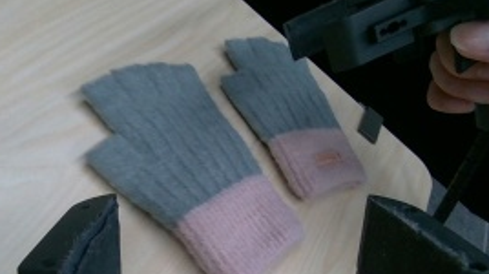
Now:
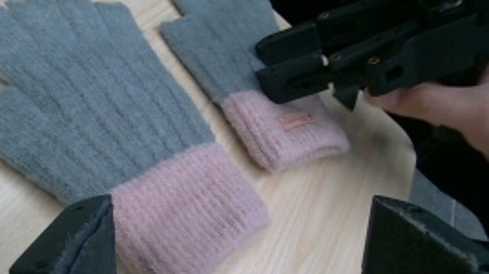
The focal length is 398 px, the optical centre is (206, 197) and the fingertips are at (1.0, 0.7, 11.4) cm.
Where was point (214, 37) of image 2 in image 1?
[261, 88]
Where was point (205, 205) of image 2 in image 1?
[255, 223]
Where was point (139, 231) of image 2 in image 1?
[211, 240]
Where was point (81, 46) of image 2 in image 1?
[162, 101]
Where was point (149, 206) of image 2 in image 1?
[216, 223]
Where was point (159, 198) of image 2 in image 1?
[223, 217]
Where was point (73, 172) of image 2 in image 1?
[163, 197]
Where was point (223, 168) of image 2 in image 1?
[268, 195]
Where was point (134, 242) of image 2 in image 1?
[207, 248]
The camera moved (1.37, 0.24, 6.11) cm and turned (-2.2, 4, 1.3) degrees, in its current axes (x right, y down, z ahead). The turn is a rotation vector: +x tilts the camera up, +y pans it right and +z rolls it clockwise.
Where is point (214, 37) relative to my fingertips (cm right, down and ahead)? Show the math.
Match in image 1: (261, 88)
Lens distortion: small
Corrected for the turn = (261, 88) rotated by (2.2, -4, -1.3) degrees = (231, 71)
Disparity in y = 71 − 37 = 34 px
Pixels from centre = 71 − 197 = -126 px
Depth = (focal length × move down − pixels from centre × move ahead) ÷ disparity = (398 × 0.24 − (-126) × 6.11) ÷ 34 = (95.52 − (-769.86)) ÷ 34 = 865.38 ÷ 34 = 25.5 cm
Right of the camera = (x − centre x) × depth ÷ focal length = (214 − 206) × 25.5 ÷ 398 = 0.5 cm
Down from the camera = (y − centre y) × depth ÷ focal length = (37 − 197) × 25.5 ÷ 398 = -10.3 cm
Offset = (right, down, depth) − fingertips = (0.5, -10.3, 25.5) − (1.0, 0.7, 11.4) = (-0.5, -11.0, 14.1) cm
Between the fingers? no
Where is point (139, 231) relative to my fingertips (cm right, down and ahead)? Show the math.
Match in image 1: (211, 240)
Lens distortion: small
Corrected for the turn = (211, 240) rotated by (2.2, -4, -1.3) degrees = (184, 225)
Disparity in x = 184 − 139 = 45 px
Pixels from centre = 184 − 206 = -22 px
Depth = (focal length × move right − pixels from centre × move ahead) ÷ disparity = (398 × 1.37 − (-22) × 6.11) ÷ 45 = (545.26 − (-134.42)) ÷ 45 = 679.68 ÷ 45 = 15.1 cm
Right of the camera = (x − centre x) × depth ÷ focal length = (139 − 206) × 15.1 ÷ 398 = -2.5 cm
Down from the camera = (y − centre y) × depth ÷ focal length = (231 − 197) × 15.1 ÷ 398 = 1.3 cm
Offset = (right, down, depth) − fingertips = (-2.5, 1.3, 15.1) − (1.0, 0.7, 11.4) = (-3.5, 0.6, 3.7) cm
Between the fingers? no
